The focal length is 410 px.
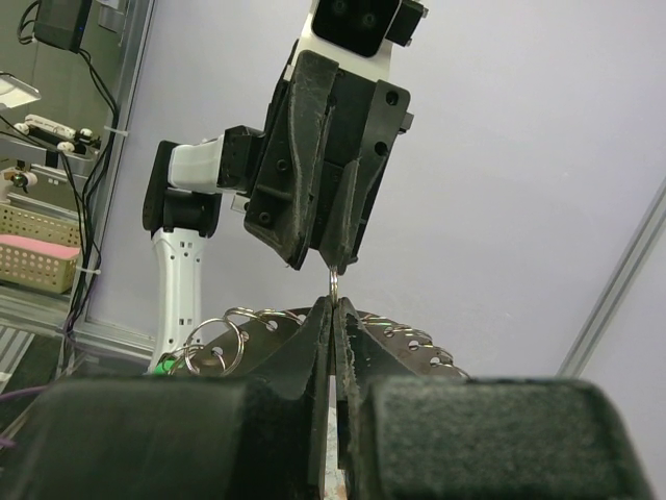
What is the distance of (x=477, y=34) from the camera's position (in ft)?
2.292

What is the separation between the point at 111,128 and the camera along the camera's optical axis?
0.679 meters

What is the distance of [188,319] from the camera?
1.703 feet

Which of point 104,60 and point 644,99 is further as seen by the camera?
point 644,99

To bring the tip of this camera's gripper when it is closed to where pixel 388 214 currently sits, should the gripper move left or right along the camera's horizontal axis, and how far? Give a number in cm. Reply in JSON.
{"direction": "right", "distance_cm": 10.0}

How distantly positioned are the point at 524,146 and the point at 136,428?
2.768 feet

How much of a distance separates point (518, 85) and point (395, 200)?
29.9cm

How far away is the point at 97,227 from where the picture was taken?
2.379ft

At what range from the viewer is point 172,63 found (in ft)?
2.216

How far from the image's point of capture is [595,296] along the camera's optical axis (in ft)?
2.814

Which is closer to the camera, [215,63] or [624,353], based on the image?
[215,63]

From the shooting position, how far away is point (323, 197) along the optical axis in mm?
222

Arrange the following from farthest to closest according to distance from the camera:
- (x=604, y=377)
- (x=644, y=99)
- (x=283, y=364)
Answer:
(x=604, y=377), (x=644, y=99), (x=283, y=364)

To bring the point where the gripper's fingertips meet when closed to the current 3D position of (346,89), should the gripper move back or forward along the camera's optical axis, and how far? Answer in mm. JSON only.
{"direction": "forward", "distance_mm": 75}

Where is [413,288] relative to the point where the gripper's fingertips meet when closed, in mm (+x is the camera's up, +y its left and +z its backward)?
(-49, -156, -674)

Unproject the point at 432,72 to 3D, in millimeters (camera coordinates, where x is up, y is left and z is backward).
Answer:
(320, -168, -711)

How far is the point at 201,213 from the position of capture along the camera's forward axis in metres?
0.559

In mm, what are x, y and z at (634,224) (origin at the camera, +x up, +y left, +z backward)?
(61, -604, -818)

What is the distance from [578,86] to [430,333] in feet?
1.787

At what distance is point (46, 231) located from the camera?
100.1 centimetres

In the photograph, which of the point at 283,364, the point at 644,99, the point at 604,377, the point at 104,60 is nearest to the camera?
the point at 283,364

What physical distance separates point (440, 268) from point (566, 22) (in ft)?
1.597

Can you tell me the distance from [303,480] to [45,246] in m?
0.995

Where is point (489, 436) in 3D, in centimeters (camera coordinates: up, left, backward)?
(-1.4, -1.2, -3.1)

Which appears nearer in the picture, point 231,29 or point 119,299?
point 231,29

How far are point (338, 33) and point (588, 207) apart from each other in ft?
2.489

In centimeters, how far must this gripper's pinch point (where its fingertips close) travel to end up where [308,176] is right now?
7.1
